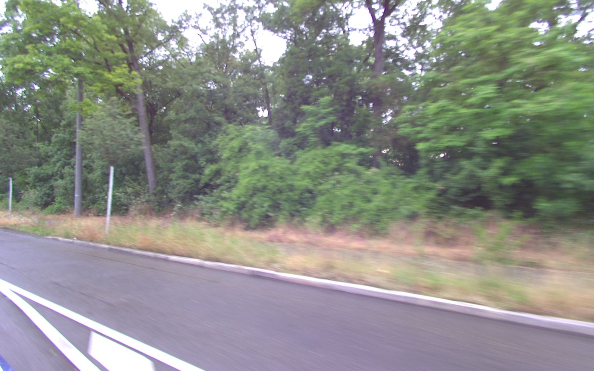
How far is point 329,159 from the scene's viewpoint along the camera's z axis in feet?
52.1

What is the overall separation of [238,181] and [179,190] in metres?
4.17

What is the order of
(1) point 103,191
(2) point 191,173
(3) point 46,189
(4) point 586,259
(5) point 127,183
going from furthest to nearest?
(3) point 46,189, (1) point 103,191, (5) point 127,183, (2) point 191,173, (4) point 586,259

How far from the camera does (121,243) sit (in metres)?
10.1

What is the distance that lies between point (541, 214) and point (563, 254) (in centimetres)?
148

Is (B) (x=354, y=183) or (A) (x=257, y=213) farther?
(A) (x=257, y=213)

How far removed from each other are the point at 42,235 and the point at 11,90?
33444 mm

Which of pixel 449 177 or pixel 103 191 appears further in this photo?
pixel 103 191

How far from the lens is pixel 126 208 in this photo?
72.7ft

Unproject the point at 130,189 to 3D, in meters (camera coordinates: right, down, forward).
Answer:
(-11.38, 0.27, 24.64)

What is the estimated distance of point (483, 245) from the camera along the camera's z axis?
9.86 meters

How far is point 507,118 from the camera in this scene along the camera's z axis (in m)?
11.0

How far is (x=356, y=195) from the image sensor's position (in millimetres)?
13180

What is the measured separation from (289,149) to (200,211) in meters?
5.42

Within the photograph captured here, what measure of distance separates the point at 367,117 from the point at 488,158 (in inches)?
411

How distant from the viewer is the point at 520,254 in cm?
886

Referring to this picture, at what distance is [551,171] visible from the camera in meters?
9.21

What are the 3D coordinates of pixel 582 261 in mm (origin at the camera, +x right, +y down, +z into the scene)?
(6120, 1587, 8079)

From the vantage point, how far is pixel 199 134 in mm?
21475

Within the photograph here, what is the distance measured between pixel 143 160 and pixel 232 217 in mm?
15626

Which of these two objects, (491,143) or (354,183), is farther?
(354,183)

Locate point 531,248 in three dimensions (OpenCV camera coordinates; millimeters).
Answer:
(5977, 1557, 9576)

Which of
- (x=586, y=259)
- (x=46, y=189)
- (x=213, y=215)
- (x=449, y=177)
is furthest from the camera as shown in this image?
(x=46, y=189)
